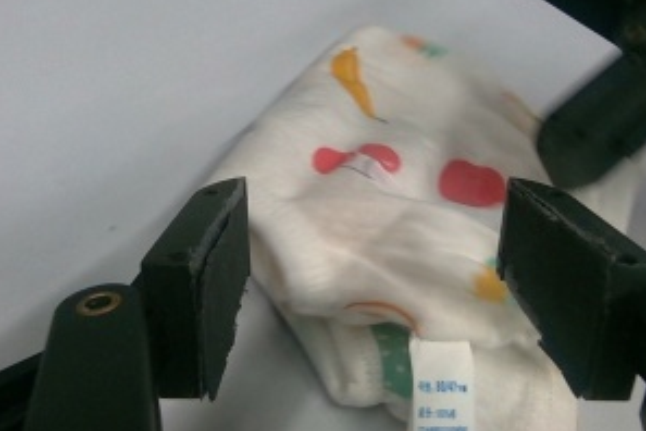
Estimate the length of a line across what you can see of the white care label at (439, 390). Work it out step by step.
Actual size ≈ 1.5 cm
Opposite edges: (414, 390), (475, 390)
Size in the image = 475 − 414 = 61 px
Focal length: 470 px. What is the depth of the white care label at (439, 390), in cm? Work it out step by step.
Distance = focal length × actual size ÷ size in the image = 470 × 1.5 ÷ 61 = 11.6 cm
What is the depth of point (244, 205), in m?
0.10
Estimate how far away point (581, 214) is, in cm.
8.3
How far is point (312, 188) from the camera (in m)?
0.14
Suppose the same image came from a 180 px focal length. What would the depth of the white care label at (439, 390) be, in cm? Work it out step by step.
Distance = focal length × actual size ÷ size in the image = 180 × 1.5 ÷ 61 = 4.4 cm
